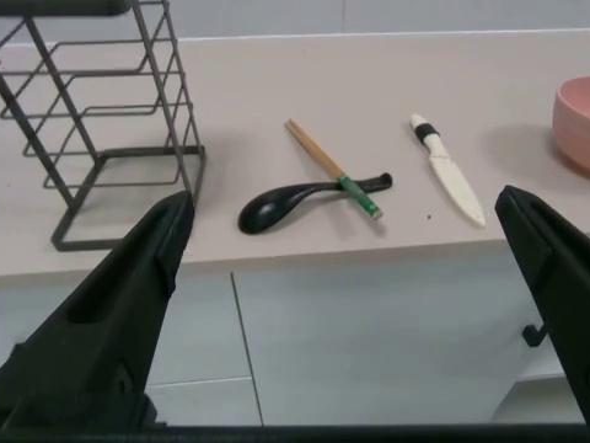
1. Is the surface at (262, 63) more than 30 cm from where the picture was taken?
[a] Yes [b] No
[a] Yes
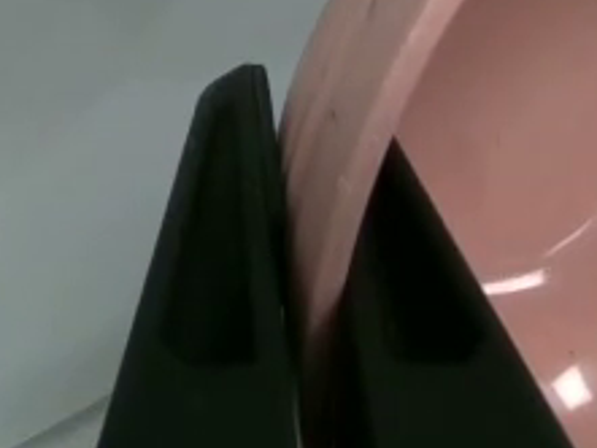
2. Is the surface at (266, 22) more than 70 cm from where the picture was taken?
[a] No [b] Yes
[a] No
